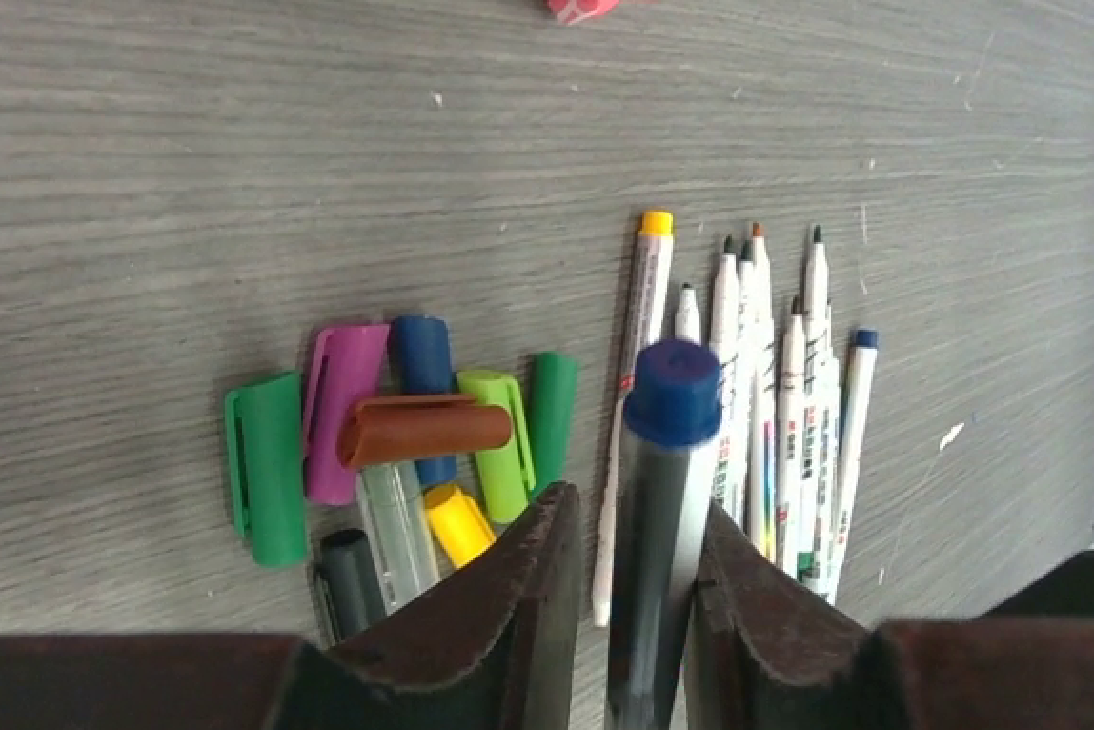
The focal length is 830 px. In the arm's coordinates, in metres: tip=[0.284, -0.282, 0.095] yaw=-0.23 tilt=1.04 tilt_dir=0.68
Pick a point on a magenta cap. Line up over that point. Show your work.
Magenta cap: at (349, 347)
Going straight down, the gripper lands at: (443, 458)
Error right in the picture ≈ -0.016 m
Error up in the picture ≈ 0.026 m
Picture right, in the arm's axes = (cos(yaw), sin(yaw)) = (cos(-0.23), sin(-0.23)) = (0.974, -0.228)
Picture up, in the arm's axes = (-sin(yaw), cos(yaw)) = (0.228, 0.974)
Move = error right × picture right + error up × picture up = -0.016 × (0.974, -0.228) + 0.026 × (0.228, 0.974) = (-0.010, 0.029) m
Goal = tip + move = (0.284, -0.282) + (-0.010, 0.029) = (0.274, -0.253) m
Distance to move = √((-0.010)² + 0.029²) = 0.031 m
Lined up already (within 0.02 m)? 0.031 ≥ 0.02, so no
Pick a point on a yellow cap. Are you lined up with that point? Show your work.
Yellow cap: at (462, 528)
Going straight down, the gripper lands at: (443, 458)
Error right in the picture ≈ 0.013 m
Error up in the picture ≈ -0.022 m
Picture right, in the arm's axes = (cos(yaw), sin(yaw)) = (cos(-0.23), sin(-0.23)) = (0.974, -0.228)
Picture up, in the arm's axes = (-sin(yaw), cos(yaw)) = (0.228, 0.974)
Move = error right × picture right + error up × picture up = 0.013 × (0.974, -0.228) + (-0.022) × (0.228, 0.974) = (0.008, -0.024) m
Goal = tip + move = (0.284, -0.282) + (0.008, -0.024) = (0.292, -0.306) m
Distance to move = √(0.008² + (-0.024)²) = 0.025 m
Lined up (within 0.02 m)? 0.025 ≥ 0.02, so no
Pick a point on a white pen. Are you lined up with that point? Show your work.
White pen: at (652, 267)
Going straight down, the gripper lands at: (443, 458)
Error right in the picture ≈ 0.081 m
Error up in the picture ≈ 0.046 m
Picture right, in the arm's axes = (cos(yaw), sin(yaw)) = (cos(-0.23), sin(-0.23)) = (0.974, -0.228)
Picture up, in the arm's axes = (-sin(yaw), cos(yaw)) = (0.228, 0.974)
Move = error right × picture right + error up × picture up = 0.081 × (0.974, -0.228) + 0.046 × (0.228, 0.974) = (0.089, 0.026) m
Goal = tip + move = (0.284, -0.282) + (0.089, 0.026) = (0.373, -0.256) m
Distance to move = √(0.089² + 0.026²) = 0.093 m
Lined up (within 0.02 m)? 0.093 ≥ 0.02, so no
